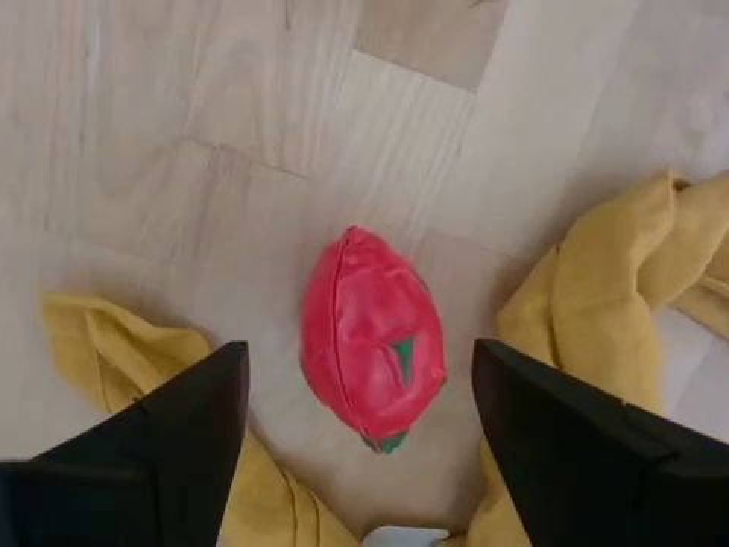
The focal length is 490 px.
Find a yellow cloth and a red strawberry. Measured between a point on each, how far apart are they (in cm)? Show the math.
Yellow cloth: at (652, 289), depth ≈ 17.3 cm
Red strawberry: at (374, 338), depth ≈ 14.5 cm
Difference in the image plane ≈ 10.4 cm
Depth difference = 17.3 - 14.5 = 2.8 cm
Total distance = sqrt(difference in the image plane^2 + depth difference^2) = sqrt(10.4^2 + 2.8^2) = 10.8 cm
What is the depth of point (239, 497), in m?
0.175
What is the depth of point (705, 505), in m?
0.049
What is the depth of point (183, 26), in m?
0.159
